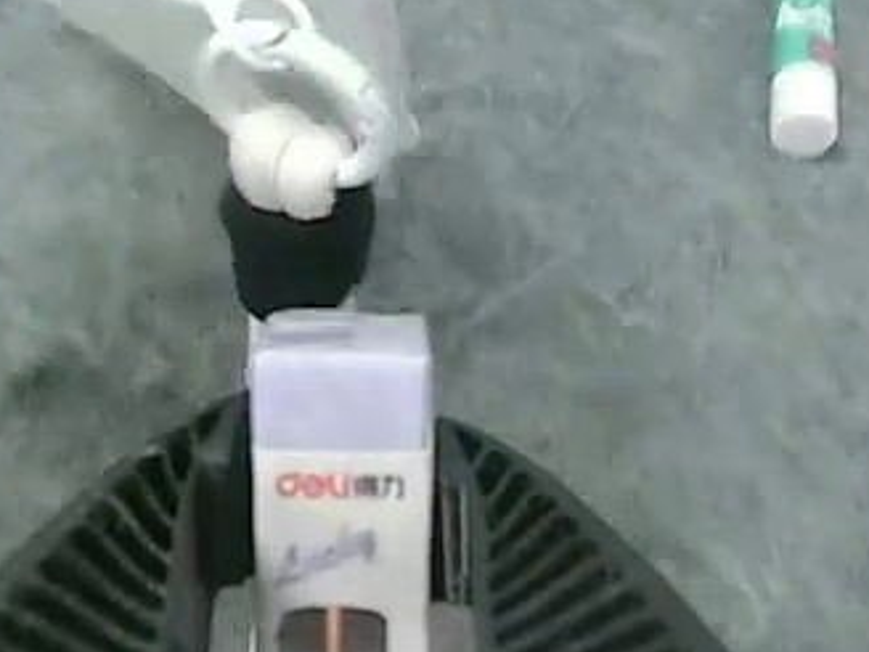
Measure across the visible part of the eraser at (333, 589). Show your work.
Real size ≈ 1.8 cm
Edges: (255, 589), (430, 589)
Apparent size = 430 − 255 = 175 px
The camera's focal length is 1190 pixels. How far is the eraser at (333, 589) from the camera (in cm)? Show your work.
Depth = focal length × real size / apparent size = 1190 × 1.8 / 175 = 12.2 cm
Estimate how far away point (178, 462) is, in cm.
12.2
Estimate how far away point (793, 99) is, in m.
0.367
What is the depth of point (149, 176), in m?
0.329
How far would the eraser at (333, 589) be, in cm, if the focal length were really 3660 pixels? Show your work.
Depth = focal length × real size / apparent size = 3660 × 1.8 / 175 = 37.6 cm
